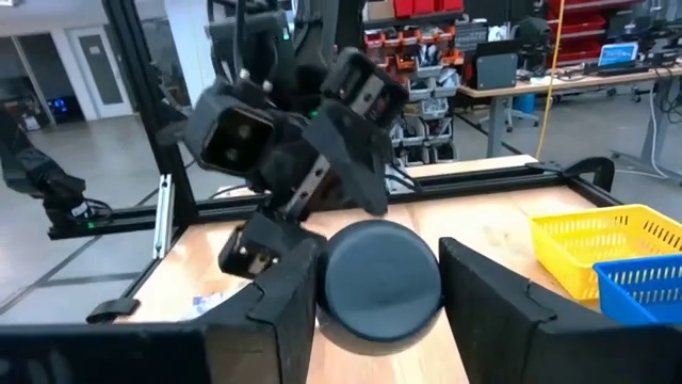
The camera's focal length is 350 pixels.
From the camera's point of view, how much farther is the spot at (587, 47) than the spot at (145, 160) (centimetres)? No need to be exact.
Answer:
66 cm
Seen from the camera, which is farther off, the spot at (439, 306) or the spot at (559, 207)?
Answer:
the spot at (559, 207)
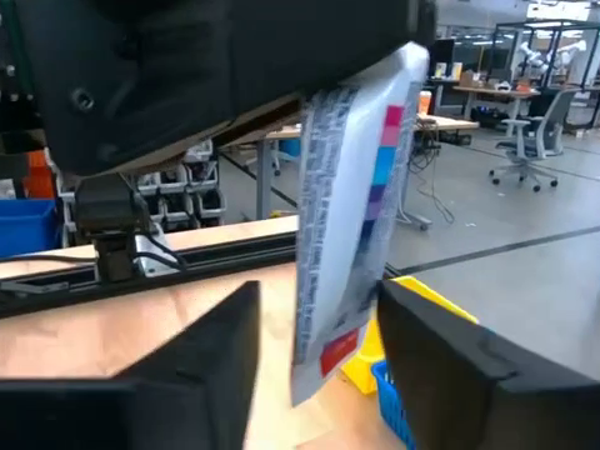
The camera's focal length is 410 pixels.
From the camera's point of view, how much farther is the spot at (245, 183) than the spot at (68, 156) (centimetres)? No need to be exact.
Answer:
359 cm
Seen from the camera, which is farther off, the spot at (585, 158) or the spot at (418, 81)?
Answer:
the spot at (585, 158)
